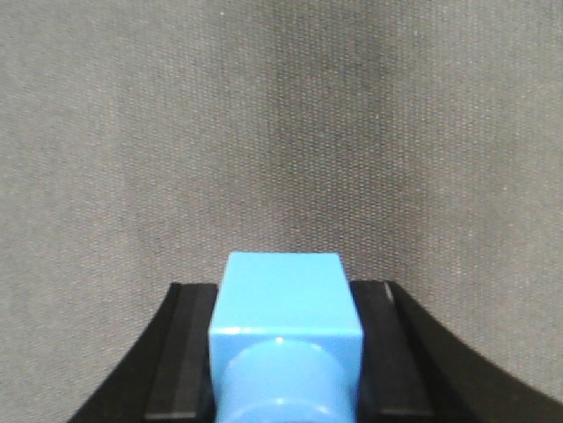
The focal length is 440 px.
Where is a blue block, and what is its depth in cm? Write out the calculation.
Position in the image: (286, 335)
Opposite edges: (209, 337), (362, 337)
Size in the image = 362 - 209 = 153 px
Real size ~ 2.8 cm
Depth = focal length * real size / size in the image = 440 * 2.8 / 153 = 8.1 cm
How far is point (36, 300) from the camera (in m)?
0.22
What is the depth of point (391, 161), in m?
0.20
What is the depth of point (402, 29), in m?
0.19
